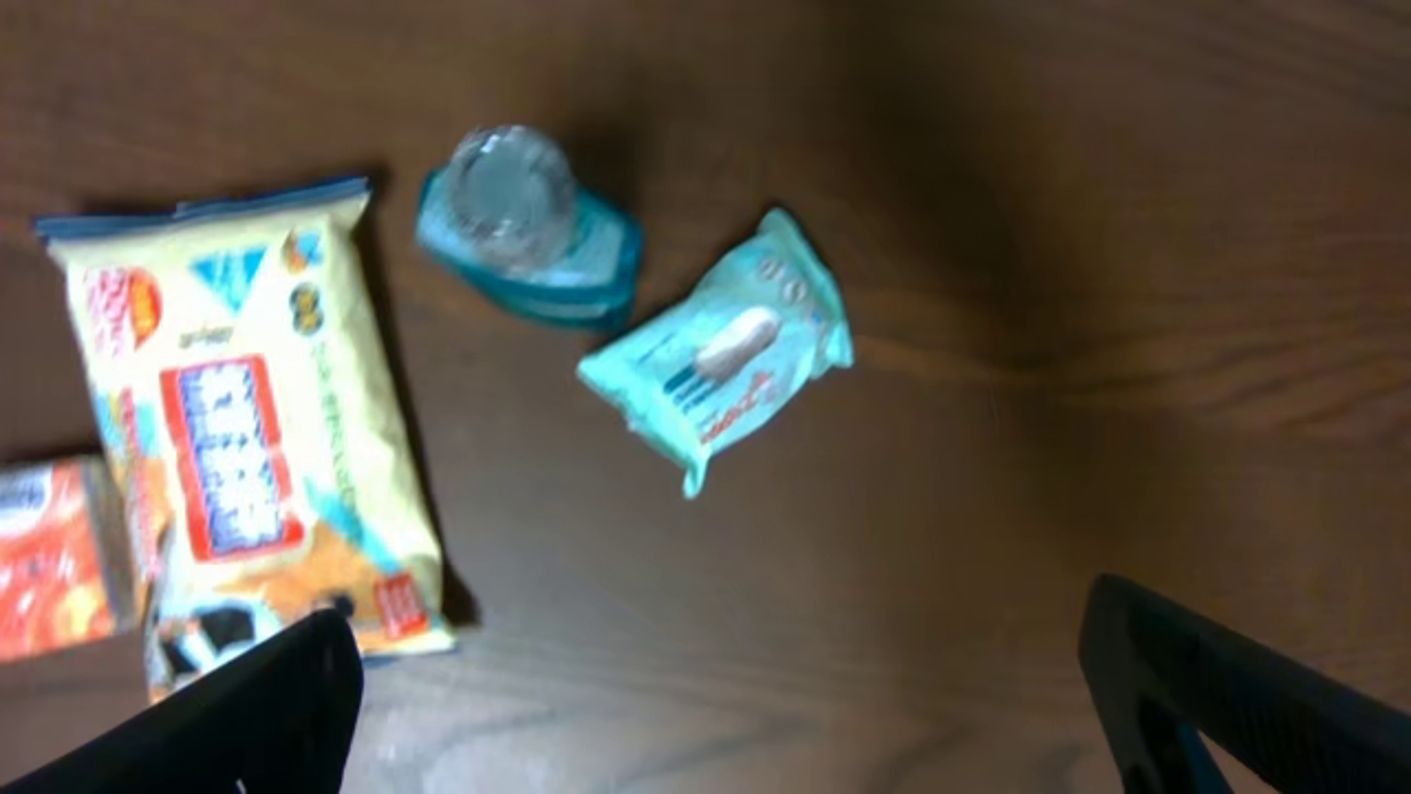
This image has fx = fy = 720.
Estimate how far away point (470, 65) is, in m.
0.346
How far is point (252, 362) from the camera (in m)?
0.296
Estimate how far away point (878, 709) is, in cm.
37.0
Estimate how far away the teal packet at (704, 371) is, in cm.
34.4
